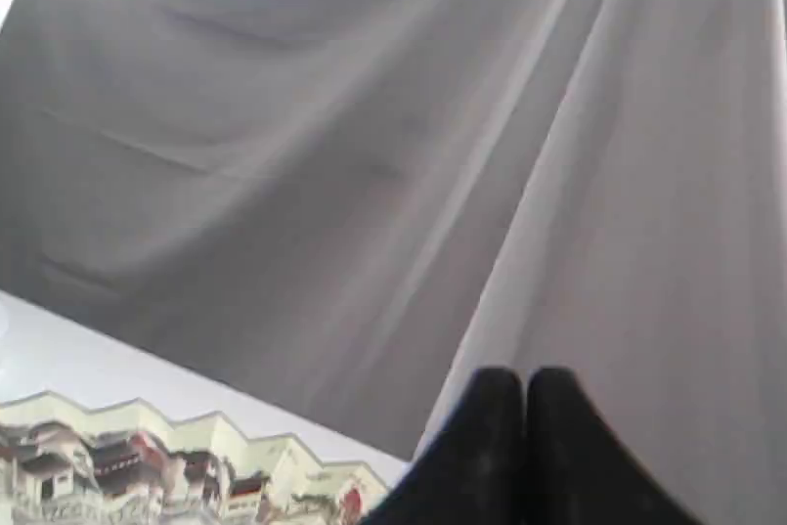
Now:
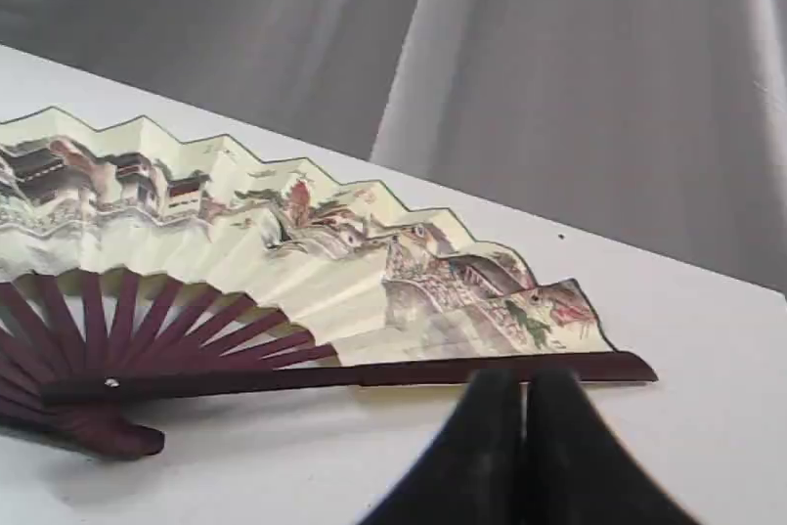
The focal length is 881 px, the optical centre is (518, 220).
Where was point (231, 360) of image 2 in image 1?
out of view
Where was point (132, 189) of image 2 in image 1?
[198, 488]
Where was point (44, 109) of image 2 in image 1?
[130, 400]
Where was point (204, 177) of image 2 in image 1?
[266, 478]
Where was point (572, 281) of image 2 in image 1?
out of view
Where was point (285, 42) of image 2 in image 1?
[351, 332]
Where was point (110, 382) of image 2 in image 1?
out of view
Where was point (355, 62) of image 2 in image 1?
[414, 354]
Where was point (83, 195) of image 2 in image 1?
[153, 491]
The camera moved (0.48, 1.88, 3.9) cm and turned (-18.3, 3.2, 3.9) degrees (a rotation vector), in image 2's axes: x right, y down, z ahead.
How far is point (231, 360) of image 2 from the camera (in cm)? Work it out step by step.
In image 1: out of view, so can't triangulate
Depth by eye ~ 41.8 cm
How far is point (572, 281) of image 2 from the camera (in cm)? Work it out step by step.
In image 1: out of view, so can't triangulate
Depth by eye ~ 61.4 cm
